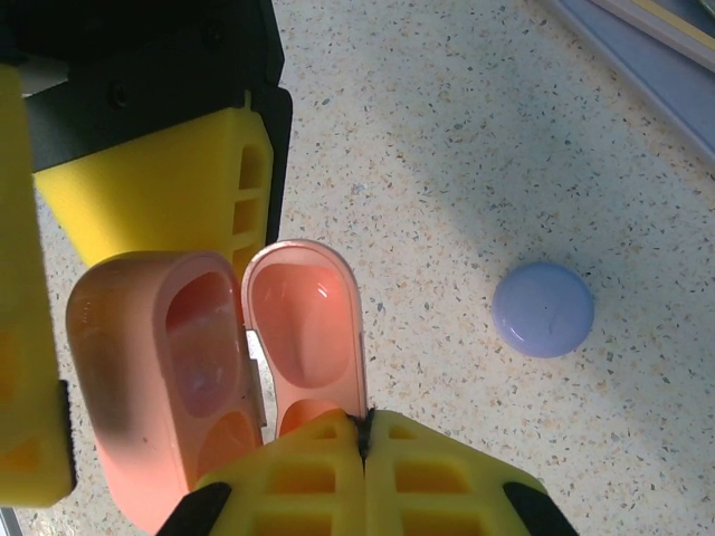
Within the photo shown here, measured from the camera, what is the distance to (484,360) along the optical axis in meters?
0.236

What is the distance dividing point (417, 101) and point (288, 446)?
24.3cm

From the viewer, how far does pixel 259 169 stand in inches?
3.99

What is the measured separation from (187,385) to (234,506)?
32 mm

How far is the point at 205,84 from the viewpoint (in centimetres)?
8.6

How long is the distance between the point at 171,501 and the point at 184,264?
45 mm

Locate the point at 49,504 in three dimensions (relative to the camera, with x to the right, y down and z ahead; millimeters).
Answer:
(-45, 34, 63)

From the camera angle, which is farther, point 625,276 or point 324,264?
point 625,276

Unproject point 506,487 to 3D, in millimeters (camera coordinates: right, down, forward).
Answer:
(21, 30, 61)

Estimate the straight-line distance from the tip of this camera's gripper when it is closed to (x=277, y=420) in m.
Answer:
0.019

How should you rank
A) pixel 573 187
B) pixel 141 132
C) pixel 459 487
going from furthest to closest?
pixel 573 187 > pixel 141 132 > pixel 459 487

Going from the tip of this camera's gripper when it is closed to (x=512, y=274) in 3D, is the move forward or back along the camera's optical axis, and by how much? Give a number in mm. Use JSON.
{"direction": "forward", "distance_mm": 134}

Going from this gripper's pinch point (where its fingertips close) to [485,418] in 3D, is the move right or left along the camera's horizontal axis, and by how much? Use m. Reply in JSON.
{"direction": "right", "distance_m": 0.066}

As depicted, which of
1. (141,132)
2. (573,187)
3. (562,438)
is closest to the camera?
(141,132)

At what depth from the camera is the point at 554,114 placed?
0.834ft

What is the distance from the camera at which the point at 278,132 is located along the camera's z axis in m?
0.104

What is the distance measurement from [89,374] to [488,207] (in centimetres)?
22.0

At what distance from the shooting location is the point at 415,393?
23.9 cm

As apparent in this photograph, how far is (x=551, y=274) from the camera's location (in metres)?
0.220

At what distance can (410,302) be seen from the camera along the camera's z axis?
0.248m

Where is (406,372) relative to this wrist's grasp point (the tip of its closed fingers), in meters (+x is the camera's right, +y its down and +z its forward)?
(0.025, 0.021, 0.149)

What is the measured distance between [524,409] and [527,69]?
0.198 m

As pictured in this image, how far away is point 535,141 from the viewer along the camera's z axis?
25.3 cm

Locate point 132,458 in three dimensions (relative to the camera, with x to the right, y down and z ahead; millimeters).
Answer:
(-42, 34, 80)

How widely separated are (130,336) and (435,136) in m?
0.229

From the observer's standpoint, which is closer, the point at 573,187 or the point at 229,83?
the point at 229,83

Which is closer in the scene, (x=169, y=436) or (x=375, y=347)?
(x=169, y=436)
